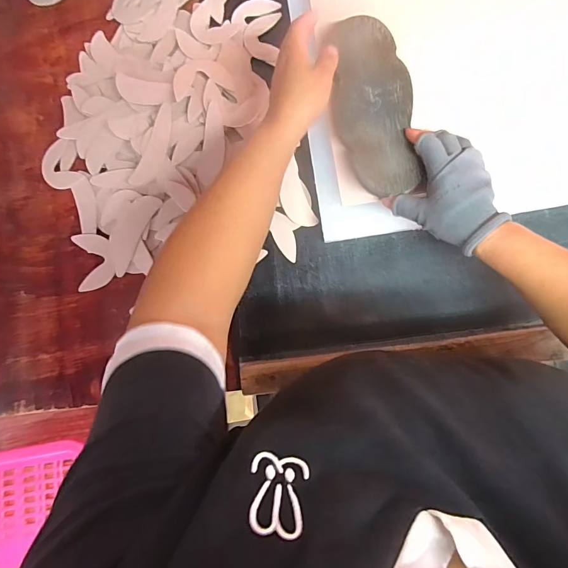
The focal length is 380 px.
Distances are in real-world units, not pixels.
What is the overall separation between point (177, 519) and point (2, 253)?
1.606 ft

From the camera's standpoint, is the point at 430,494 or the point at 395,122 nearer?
the point at 430,494

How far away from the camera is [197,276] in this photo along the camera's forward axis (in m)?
0.294

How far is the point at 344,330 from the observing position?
1.430ft

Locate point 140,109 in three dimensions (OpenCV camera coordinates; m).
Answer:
(-0.180, -0.221, 0.472)

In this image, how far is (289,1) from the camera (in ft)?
1.499

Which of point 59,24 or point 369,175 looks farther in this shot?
point 59,24

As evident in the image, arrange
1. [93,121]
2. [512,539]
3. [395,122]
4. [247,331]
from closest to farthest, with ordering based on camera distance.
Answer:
[512,539] → [395,122] → [247,331] → [93,121]

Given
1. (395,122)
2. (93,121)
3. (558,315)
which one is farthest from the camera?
(93,121)

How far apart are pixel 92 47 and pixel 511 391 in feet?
2.044

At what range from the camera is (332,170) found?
430mm

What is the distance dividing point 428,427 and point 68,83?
0.594m

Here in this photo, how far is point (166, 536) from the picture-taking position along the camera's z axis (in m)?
0.172

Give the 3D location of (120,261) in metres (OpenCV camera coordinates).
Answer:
(-0.205, -0.029, 0.485)

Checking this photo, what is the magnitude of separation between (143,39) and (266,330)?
42.3 cm

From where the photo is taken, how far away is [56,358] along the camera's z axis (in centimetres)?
49.3

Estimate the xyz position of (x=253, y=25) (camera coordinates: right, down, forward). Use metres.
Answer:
(-0.040, -0.342, 0.481)

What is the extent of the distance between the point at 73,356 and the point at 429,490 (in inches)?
18.33

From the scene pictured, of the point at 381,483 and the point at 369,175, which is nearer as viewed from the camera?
the point at 381,483

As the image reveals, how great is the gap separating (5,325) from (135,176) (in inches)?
10.15

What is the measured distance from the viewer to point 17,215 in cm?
51.3

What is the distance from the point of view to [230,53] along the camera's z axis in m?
0.470

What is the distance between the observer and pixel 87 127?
19.68 inches
